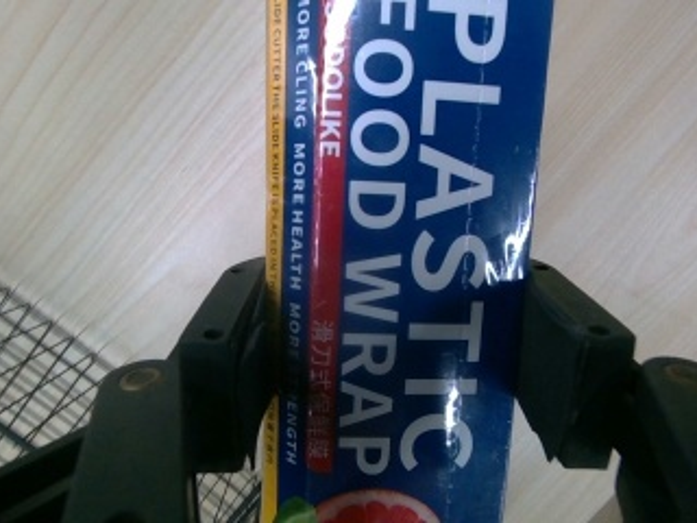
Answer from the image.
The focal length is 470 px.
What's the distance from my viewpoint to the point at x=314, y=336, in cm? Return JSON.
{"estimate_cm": 8.2}
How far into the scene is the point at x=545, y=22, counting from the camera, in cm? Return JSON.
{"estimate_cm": 7.5}
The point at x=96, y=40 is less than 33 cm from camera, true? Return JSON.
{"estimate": true}
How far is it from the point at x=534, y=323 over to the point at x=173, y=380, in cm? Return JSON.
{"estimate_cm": 5.7}
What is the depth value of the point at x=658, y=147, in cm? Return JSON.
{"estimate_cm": 23.9}
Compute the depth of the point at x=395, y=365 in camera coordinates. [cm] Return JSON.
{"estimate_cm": 8.1}
